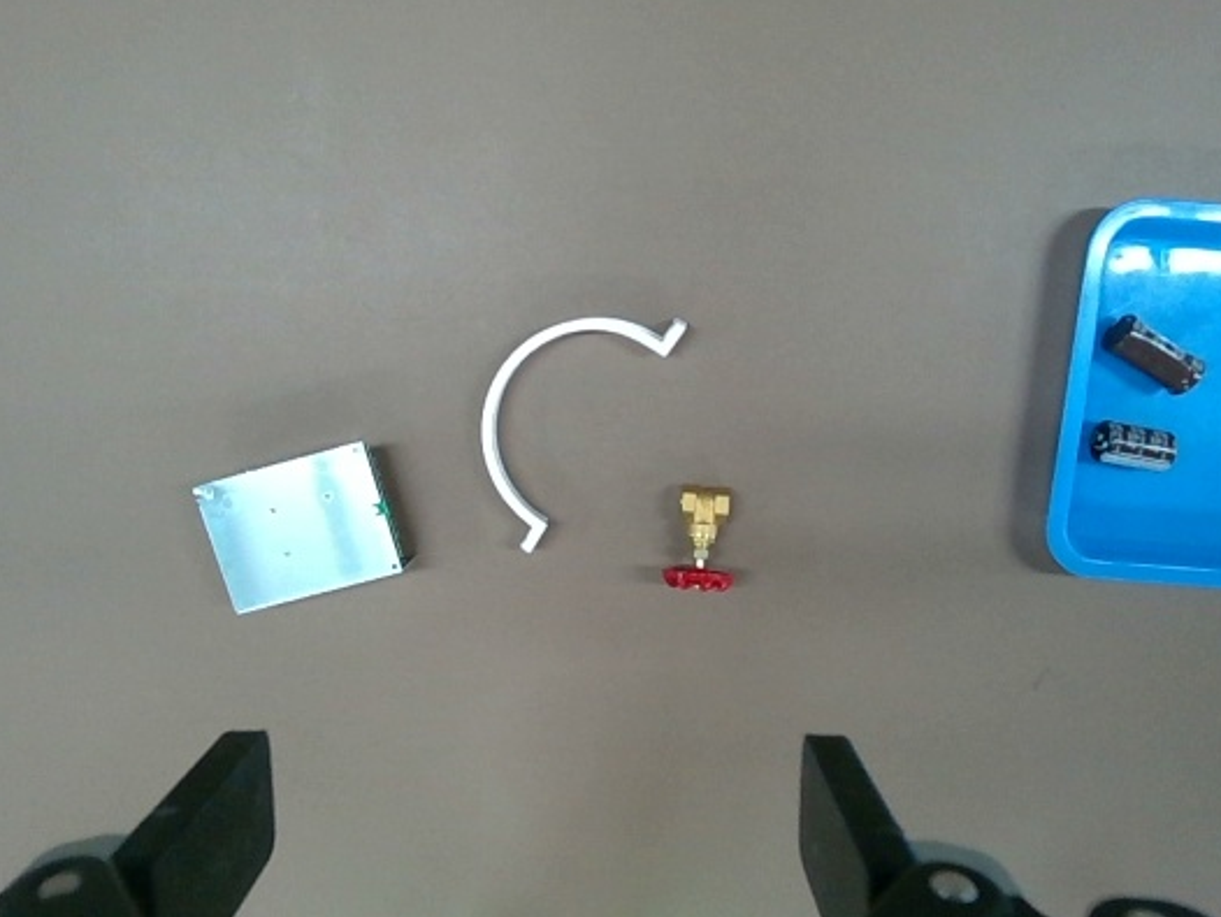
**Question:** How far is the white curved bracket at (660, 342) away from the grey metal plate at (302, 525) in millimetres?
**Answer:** 286 mm

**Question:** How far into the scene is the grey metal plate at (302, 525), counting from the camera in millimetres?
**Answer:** 643 mm

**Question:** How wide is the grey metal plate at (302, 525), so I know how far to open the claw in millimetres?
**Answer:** 130 mm

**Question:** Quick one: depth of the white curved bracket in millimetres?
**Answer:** 628 mm

